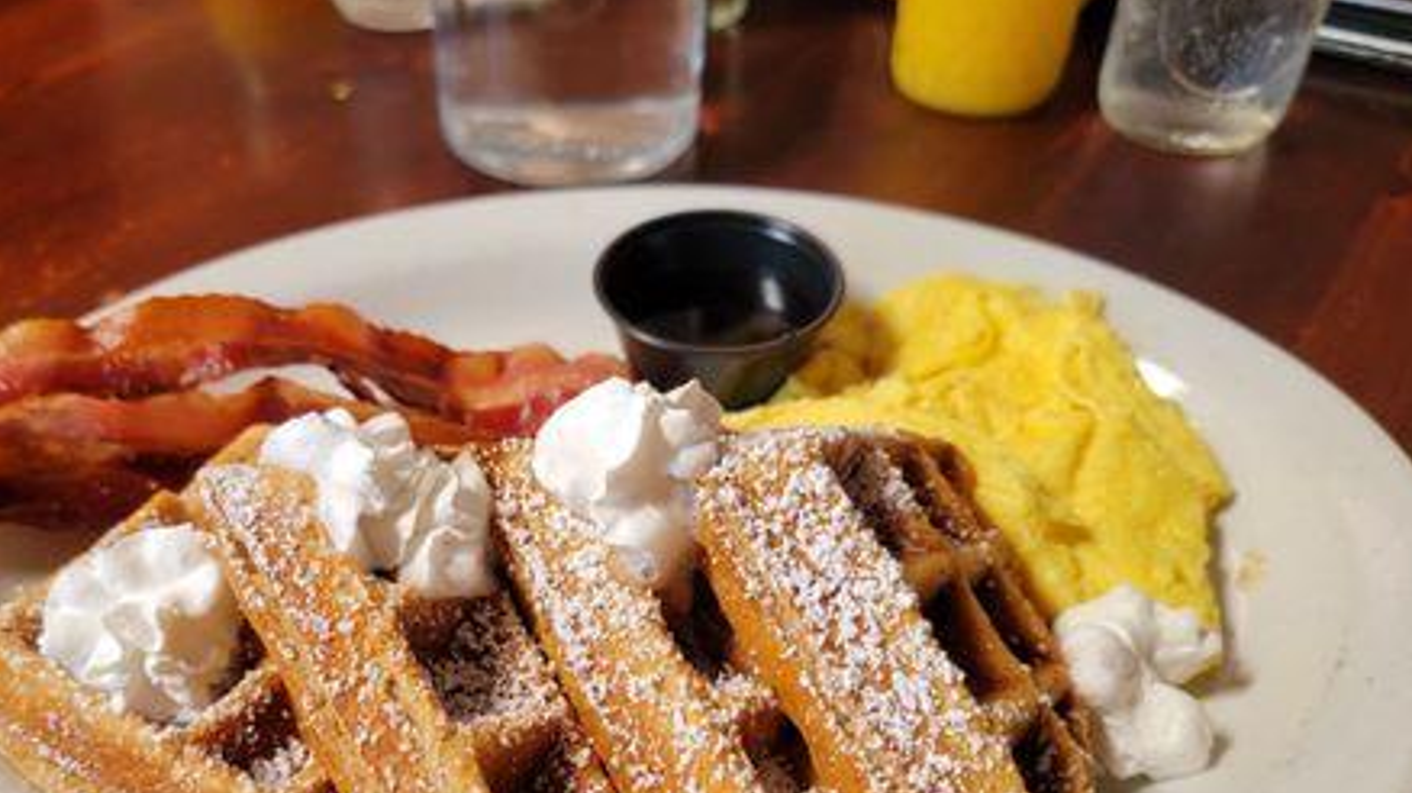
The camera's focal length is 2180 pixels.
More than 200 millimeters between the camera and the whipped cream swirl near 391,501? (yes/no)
Yes.
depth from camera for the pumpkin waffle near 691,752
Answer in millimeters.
403 millimeters.
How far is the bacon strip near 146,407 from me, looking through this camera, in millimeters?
501 millimeters.
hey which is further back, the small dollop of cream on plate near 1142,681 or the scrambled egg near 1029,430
The scrambled egg.
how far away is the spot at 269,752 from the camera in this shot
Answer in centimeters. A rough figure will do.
43 centimeters.
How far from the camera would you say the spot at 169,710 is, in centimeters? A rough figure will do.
44 centimeters.
